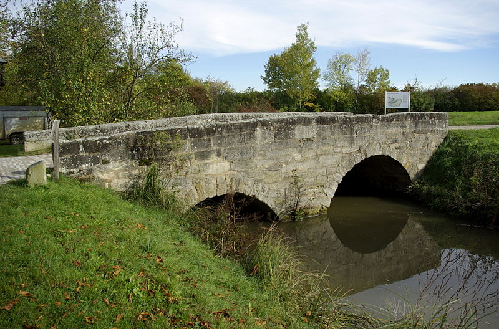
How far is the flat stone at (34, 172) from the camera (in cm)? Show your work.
Edge pixels: (37, 161), (37, 185)
Real size ≈ 31.2 cm
Size in the image = 185 - 161 = 24 px
Focal length ≈ 410 px
Distance = focal length × real size / size in the image = 410 × 31.2 / 24 = 533.0 cm
